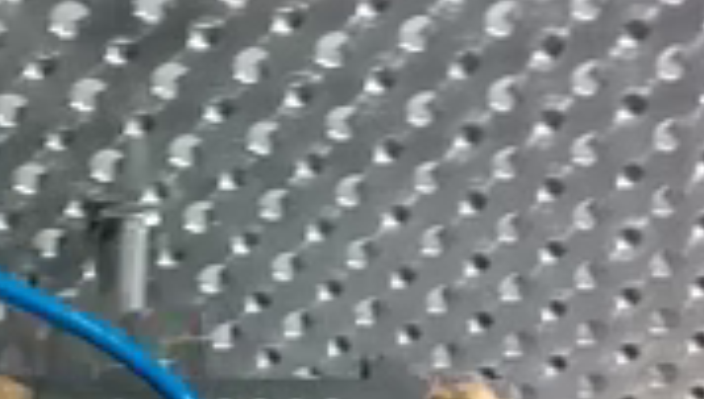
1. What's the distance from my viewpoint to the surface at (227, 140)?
29.4 cm or so.
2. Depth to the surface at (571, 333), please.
It's about 34.3 cm away.
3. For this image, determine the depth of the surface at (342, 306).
It's 32.3 cm away.
